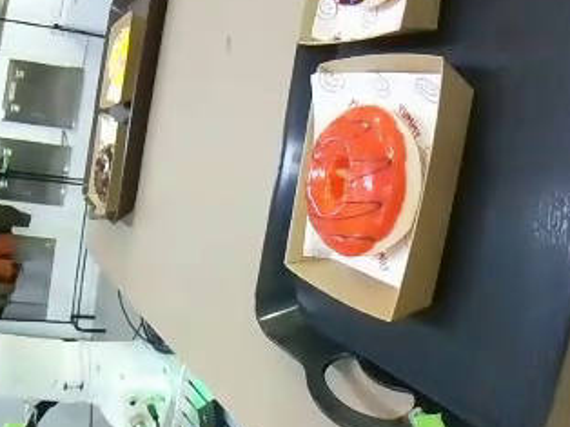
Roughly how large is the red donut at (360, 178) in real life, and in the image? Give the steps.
Real size ≈ 9.3 cm
Edge pixels: (356, 106), (356, 255)
Size in pixels = 255 − 106 = 149 px
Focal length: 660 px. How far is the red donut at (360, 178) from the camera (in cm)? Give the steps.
Distance = focal length × real size ÷ size in pixels = 660 × 9.3 ÷ 149 = 41.2 cm
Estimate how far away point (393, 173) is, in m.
0.362
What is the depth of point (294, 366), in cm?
50.8
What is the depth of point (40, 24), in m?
4.075
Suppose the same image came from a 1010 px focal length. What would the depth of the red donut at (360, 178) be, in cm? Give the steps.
Distance = focal length × real size ÷ size in pixels = 1010 × 9.3 ÷ 149 = 63.0 cm
